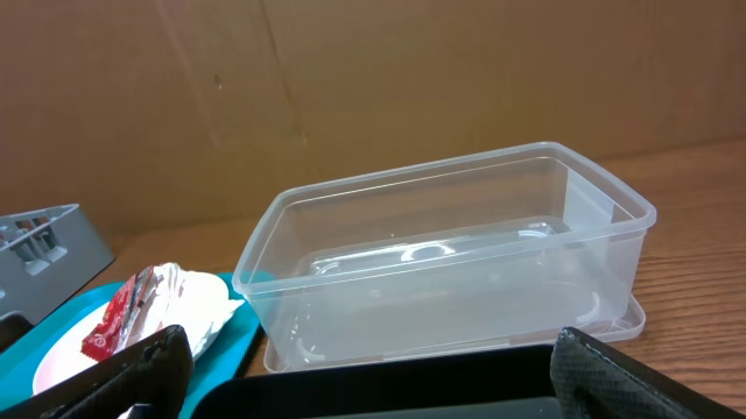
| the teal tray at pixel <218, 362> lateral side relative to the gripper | left |
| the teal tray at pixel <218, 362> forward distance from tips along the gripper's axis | 7 inches |
